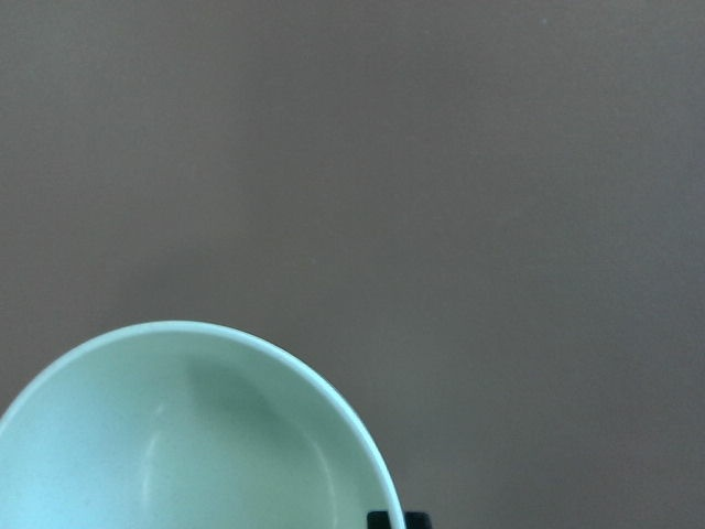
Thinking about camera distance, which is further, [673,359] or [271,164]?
[271,164]

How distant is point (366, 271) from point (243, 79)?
0.331 ft

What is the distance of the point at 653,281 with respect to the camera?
17.0 cm

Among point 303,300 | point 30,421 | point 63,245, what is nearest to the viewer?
point 30,421

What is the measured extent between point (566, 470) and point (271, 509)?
105mm

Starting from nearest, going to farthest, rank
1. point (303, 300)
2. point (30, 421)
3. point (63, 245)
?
point (30, 421), point (303, 300), point (63, 245)

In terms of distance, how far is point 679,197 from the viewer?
16.9 centimetres

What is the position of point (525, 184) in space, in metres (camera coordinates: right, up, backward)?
(0.062, 0.028, -0.184)

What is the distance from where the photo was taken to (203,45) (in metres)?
0.229

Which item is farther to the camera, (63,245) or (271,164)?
(63,245)

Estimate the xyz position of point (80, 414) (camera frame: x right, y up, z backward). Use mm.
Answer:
(-92, -51, -172)

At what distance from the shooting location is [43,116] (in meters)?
0.256

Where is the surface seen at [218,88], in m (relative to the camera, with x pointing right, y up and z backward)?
(-0.060, 0.077, -0.225)

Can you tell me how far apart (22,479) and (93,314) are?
8.7 cm

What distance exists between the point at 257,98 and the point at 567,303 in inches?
5.90

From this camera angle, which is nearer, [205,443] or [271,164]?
[205,443]

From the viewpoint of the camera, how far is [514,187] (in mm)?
185

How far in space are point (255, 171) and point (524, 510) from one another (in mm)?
166

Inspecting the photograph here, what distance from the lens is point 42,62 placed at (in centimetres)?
26.0

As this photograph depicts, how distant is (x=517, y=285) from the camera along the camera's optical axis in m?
0.183

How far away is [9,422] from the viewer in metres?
0.164

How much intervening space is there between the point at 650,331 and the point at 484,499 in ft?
0.268

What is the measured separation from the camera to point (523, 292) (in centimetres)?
18.2
